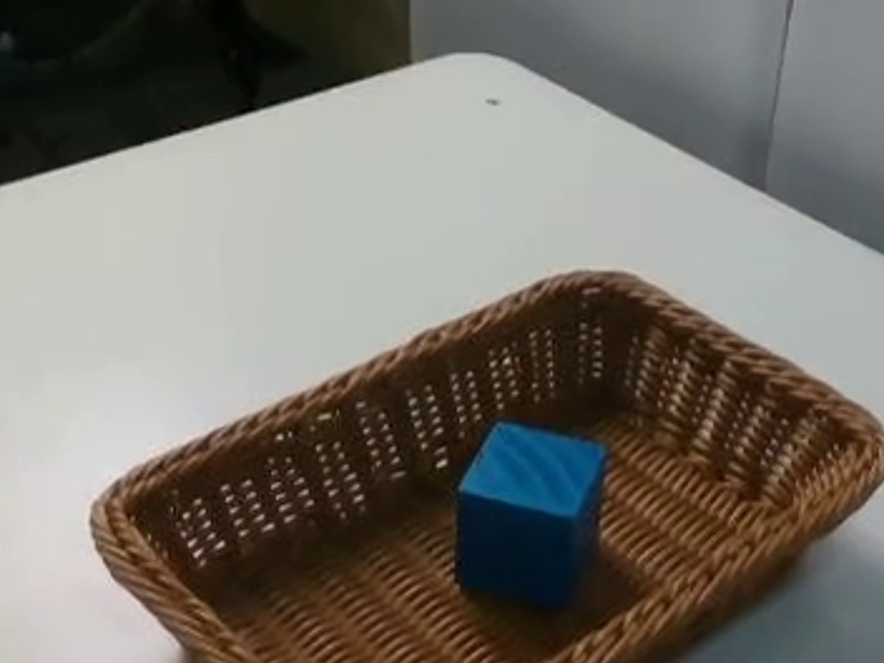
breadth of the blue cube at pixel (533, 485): 5.9 cm.
